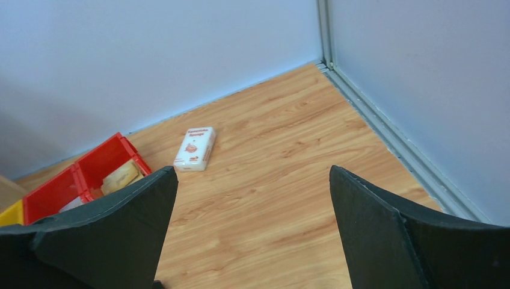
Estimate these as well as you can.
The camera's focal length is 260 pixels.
<question>what sideways move puts the gripper in line with the white-and-red small box at (192,159)?</question>
<answer>left 12.5 centimeters</answer>
<question>How much more must the gripper move forward for its fingers to be level with the white-and-red small box at (192,159)?</question>
<answer>24.8 centimeters</answer>
